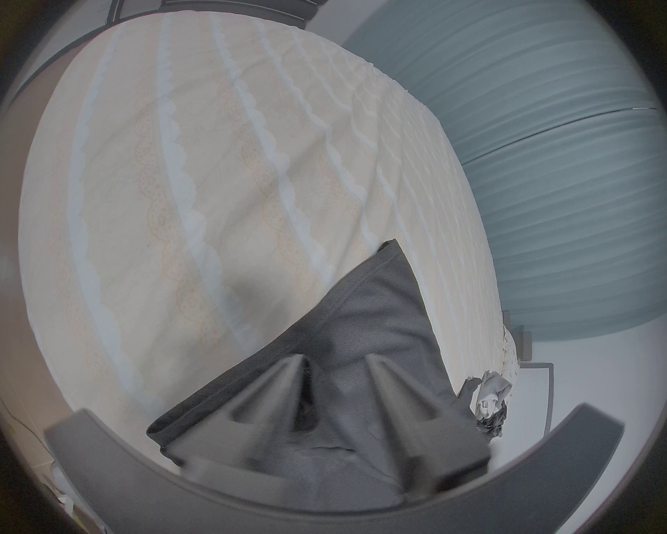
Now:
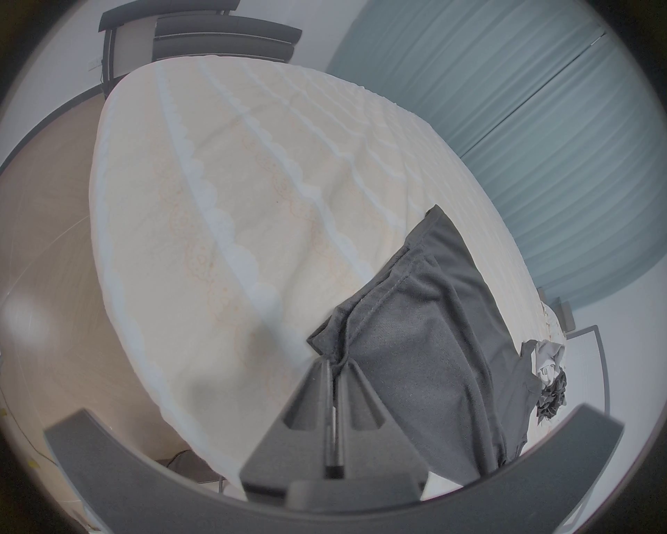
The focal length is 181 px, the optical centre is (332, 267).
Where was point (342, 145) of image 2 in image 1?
[285, 139]
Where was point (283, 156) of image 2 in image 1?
[179, 167]
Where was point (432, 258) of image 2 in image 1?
[360, 316]
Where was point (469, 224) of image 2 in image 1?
[442, 252]
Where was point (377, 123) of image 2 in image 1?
[366, 109]
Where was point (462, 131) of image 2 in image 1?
[472, 138]
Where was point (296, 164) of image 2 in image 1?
[190, 180]
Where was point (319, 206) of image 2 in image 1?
[202, 250]
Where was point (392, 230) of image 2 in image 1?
[311, 277]
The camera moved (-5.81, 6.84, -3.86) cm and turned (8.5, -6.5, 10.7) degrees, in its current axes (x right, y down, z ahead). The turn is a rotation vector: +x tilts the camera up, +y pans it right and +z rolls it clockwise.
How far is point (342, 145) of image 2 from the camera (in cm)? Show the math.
Match in image 1: (285, 139)
Lens distortion: too large to triangulate
Depth by eye ≈ 20.5 cm
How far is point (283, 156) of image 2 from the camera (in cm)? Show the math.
Match in image 1: (179, 167)
Lens distortion: too large to triangulate
Depth by eye ≈ 14.9 cm
